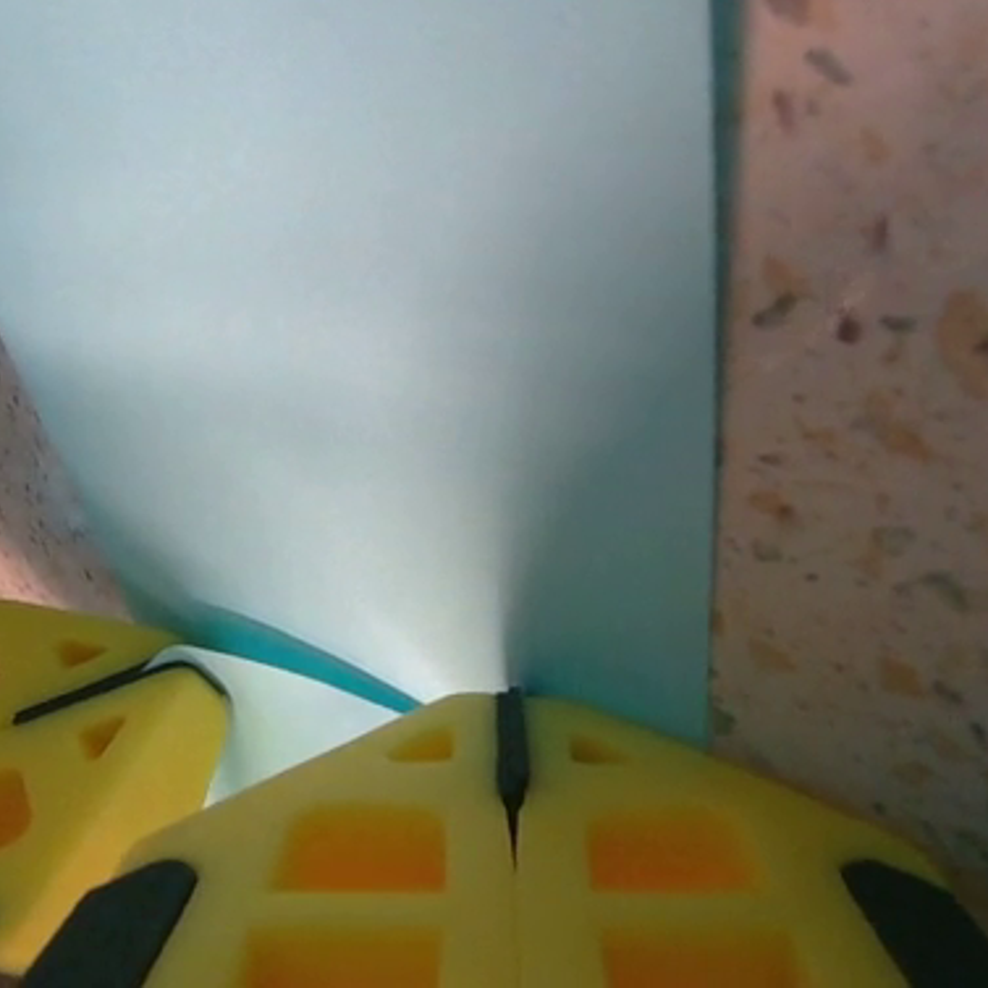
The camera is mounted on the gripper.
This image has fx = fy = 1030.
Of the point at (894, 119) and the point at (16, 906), the point at (16, 906) is higher.
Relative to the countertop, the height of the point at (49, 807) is 0.03m.
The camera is 0.05m above the countertop.
